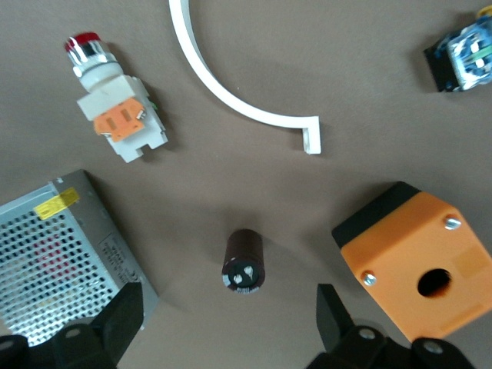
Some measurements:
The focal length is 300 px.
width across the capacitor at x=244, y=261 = 0.027 m
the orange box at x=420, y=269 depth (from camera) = 0.182 m
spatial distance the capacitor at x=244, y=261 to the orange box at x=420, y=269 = 0.110 m
